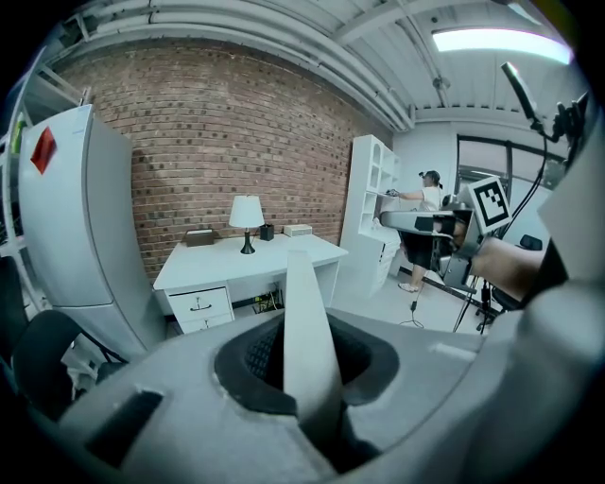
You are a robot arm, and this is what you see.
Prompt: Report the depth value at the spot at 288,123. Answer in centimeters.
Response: 109.9 centimeters

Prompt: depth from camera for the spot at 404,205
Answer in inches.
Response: 77.7 inches

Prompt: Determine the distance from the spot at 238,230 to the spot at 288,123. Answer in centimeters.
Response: 107.5 centimeters

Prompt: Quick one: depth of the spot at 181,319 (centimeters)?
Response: 56.8 centimeters

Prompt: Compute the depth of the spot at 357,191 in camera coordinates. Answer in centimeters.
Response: 158.2 centimeters

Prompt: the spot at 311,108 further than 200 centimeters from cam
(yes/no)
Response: no

